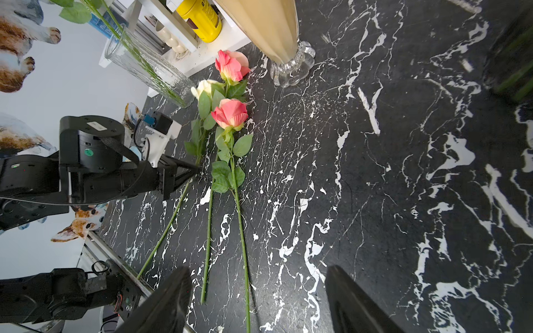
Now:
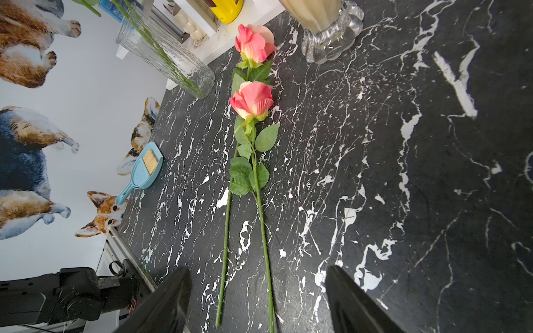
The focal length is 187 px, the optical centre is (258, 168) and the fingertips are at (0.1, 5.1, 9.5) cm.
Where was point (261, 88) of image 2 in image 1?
[237, 105]
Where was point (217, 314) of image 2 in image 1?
[202, 293]
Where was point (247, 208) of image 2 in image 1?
[226, 203]
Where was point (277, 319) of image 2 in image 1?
[251, 287]
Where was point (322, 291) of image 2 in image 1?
[284, 261]
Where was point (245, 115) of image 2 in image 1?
[225, 126]
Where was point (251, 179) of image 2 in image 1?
[230, 179]
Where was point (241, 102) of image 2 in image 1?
[221, 116]
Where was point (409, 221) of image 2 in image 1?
[340, 205]
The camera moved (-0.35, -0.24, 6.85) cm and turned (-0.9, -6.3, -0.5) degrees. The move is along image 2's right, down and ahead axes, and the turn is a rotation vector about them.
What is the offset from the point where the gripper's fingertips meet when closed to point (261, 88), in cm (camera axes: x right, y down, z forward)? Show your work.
Same point in image 1: (237, 105)
Lens distortion: small
Without the rotation = (237, 105) rotated by (0.9, 6.3, 0.5) degrees = (258, 102)
Parallax in y = 102 - 88 = 14 px
Pixels from centre = 102 - 168 = -66 px
Depth = (focal length * move down - pixels from centre * move ahead) / parallax = (187 * (-0.24) - (-66) * 6.85) / 14 = (-44.88 - (-452.1)) / 14 = 407.22 / 14 = 29.1 cm
Right of the camera ~ 0.4 cm
Down from the camera ~ -11.6 cm
From the fingertips = (right, down, depth) - fingertips = (0.4, -11.6, 29.1) - (0.1, 5.1, 9.5) = (0.3, -16.7, 19.6) cm
Between the fingers? no
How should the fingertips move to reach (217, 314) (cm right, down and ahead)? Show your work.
Same point in image 1: (202, 293)
Lens distortion: small
Without the rotation = (202, 293) rotated by (0.9, 6.3, 0.5) degrees = (223, 285)
Parallax in y = 285 - 314 = -29 px
Pixels from centre = 285 - 168 = 117 px
Depth = (focal length * move down - pixels from centre * move ahead) / parallax = (187 * (-0.24) - 117 * 6.85) / (-29) = (-44.88 - 801.45) / (-29) = -846.33 / (-29) = 29.2 cm
Right of the camera ~ -6.4 cm
Down from the camera ~ 21.3 cm
From the fingertips = (right, down, depth) - fingertips = (-6.4, 21.3, 29.2) - (0.1, 5.1, 9.5) = (-6.5, 16.2, 19.7) cm
Between the fingers? no
